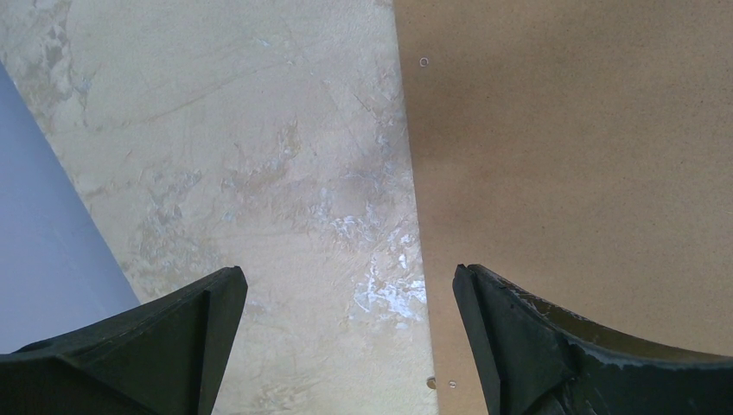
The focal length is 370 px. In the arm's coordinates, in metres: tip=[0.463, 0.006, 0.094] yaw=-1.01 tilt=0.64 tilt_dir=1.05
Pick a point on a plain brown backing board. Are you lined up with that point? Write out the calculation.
Plain brown backing board: at (569, 92)
Spot straight below the gripper: (400, 220)
Offset right in the image: about 0.079 m
Offset up in the image: about 0.071 m
Image right, in the arm's axes = (cos(yaw), sin(yaw)) = (cos(-1.01), sin(-1.01)) = (0.532, -0.847)
Image up, in the arm's axes = (-sin(yaw), cos(yaw)) = (0.847, 0.532)
Move = offset right * image right + offset up * image up = 0.079 * (0.532, -0.847) + 0.071 * (0.847, 0.532) = (0.102, -0.029) m
Target = tip + move = (0.463, 0.006) + (0.102, -0.029) = (0.565, -0.023) m
Distance to move = sqrt(0.102^2 + (-0.029)^2) = 0.106 m
Lined up (within 0.02 m)? 0.106 >= 0.02, so no
